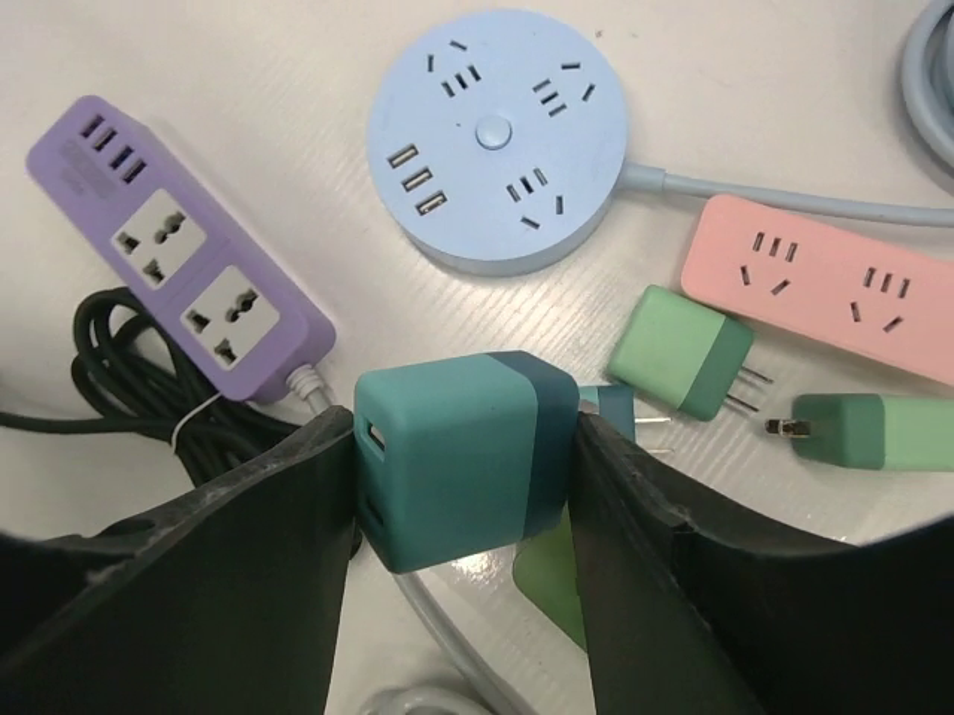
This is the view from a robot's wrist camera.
If the gripper ignored the item closer to the image's bottom edge, which of the purple power strip at (227, 304) or the round blue socket hub at (498, 127) would it pick? -> The round blue socket hub.
Scanning upward from the bottom edge of the image, which of the round blue socket hub at (498, 127) or the purple power strip at (227, 304) do you hit first? -> The purple power strip.
Sweeping your eyes across this photo in one direction, from which side, right or left, should you start so that the purple power strip at (227, 304) is seen before the round blue socket hub at (498, 127)? -> Left.
Using a depth slice that isolates whichever of the teal plug at (465, 438) and the purple power strip at (227, 304) is nearer, would the slice contain the purple power strip at (227, 304)? -> No.
Sweeping a vertical line from the image's left edge toward its right, would it reach the purple power strip at (227, 304) before the round blue socket hub at (498, 127)? -> Yes.
